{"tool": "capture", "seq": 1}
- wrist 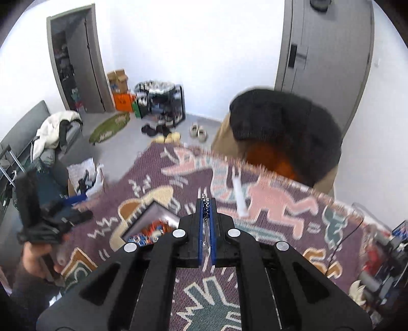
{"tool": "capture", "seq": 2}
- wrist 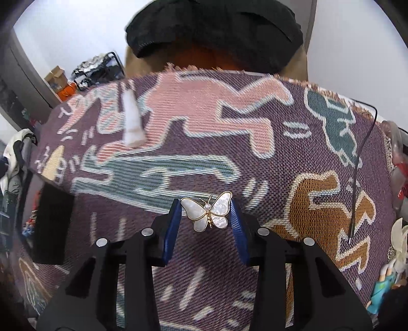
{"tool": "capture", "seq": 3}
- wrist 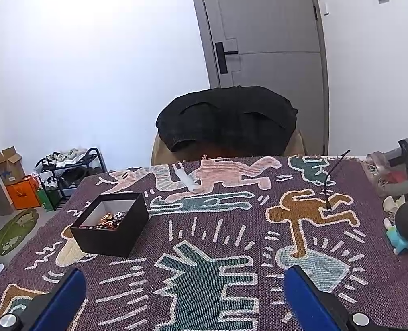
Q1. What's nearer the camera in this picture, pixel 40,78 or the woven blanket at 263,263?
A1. The woven blanket at 263,263.

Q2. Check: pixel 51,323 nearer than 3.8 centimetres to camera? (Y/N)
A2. N.

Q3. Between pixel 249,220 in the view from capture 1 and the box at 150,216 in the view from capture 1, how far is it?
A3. 23.4 centimetres.

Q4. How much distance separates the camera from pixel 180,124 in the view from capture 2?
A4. 19.4 centimetres.

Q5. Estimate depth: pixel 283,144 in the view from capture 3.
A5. 76.5 centimetres.

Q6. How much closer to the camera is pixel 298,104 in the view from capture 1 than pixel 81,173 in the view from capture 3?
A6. 148.1 centimetres.

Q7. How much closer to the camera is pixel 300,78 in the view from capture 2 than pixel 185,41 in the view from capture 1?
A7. 98.6 centimetres.

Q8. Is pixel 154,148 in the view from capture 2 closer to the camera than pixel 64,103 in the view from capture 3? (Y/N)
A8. Y.

